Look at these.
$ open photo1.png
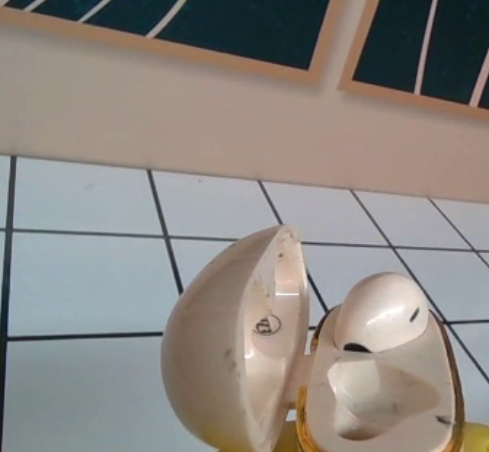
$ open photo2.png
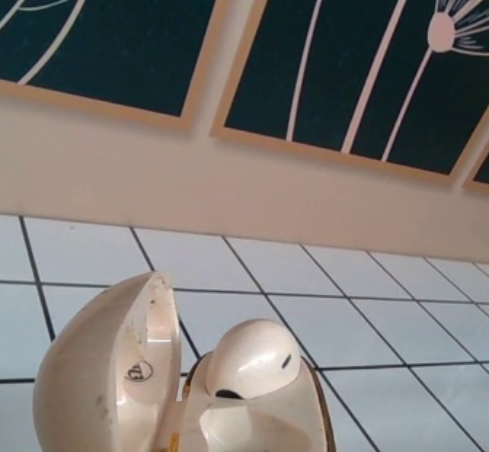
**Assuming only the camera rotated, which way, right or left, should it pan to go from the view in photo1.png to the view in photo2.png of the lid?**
Right

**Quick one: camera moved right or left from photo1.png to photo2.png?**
Right

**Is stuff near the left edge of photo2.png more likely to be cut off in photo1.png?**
No

